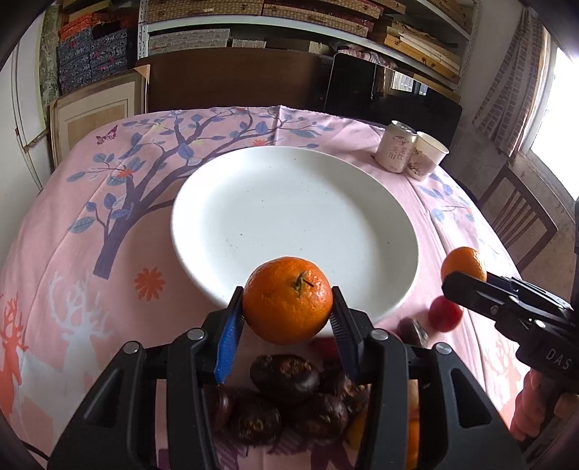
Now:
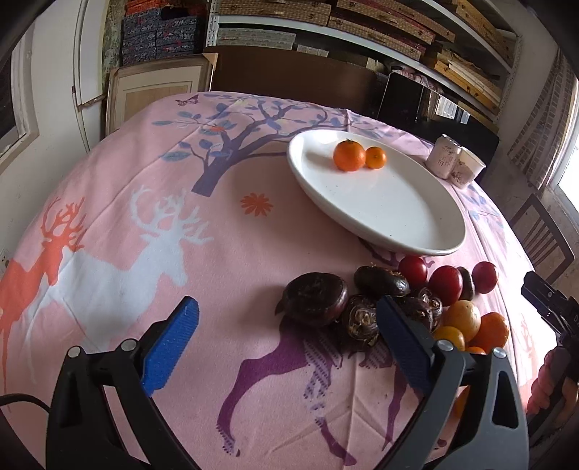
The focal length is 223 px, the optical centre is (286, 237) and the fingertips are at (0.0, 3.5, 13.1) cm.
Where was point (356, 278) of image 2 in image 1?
[252, 374]
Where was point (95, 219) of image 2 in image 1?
[29, 315]
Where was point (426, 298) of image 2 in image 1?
[342, 388]
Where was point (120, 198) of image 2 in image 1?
[41, 290]
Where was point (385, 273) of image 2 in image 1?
[280, 377]
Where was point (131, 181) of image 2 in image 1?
[47, 266]
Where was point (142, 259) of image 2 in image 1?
[68, 359]
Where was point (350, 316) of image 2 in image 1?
[239, 424]
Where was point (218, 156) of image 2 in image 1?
[119, 216]
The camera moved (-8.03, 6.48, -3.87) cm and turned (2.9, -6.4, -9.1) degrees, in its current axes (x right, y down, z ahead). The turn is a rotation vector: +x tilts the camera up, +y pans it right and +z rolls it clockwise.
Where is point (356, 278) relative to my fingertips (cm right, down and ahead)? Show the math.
In image 1: (252, 374)
Lens distortion: too large to triangulate
Depth by eye: about 16.7 cm
Right of the camera: about 5.5 cm
Down from the camera: about 3.2 cm
Offset = (right, down, depth) - fingertips = (5.5, 3.2, 16.7) - (0.0, 3.5, 13.1) = (5.5, -0.3, 3.6) cm
Would closing now pinch that exact spot? no
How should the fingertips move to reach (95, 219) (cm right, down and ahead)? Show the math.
In image 1: (29, 315)
Lens distortion: too large to triangulate
Depth by eye: about 16.1 cm
Right of the camera: about -19.1 cm
Down from the camera: about -1.9 cm
Offset = (right, down, depth) - fingertips = (-19.1, -1.9, 16.1) - (0.0, 3.5, 13.1) = (-19.1, -5.4, 3.0) cm
Would closing now pinch that exact spot? no
